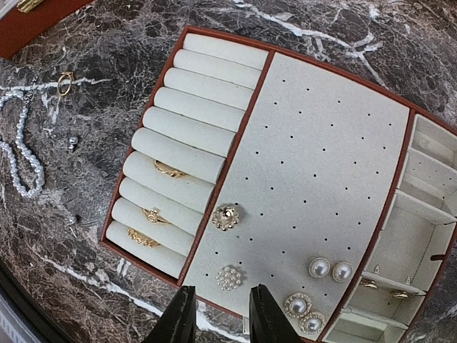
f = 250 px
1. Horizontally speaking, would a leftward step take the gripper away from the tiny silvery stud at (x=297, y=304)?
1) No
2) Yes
2)
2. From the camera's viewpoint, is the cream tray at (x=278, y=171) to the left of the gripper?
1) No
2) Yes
1)
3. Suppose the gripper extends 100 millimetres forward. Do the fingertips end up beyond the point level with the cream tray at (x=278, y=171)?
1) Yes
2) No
1)
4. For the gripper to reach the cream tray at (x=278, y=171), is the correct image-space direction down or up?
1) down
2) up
2)
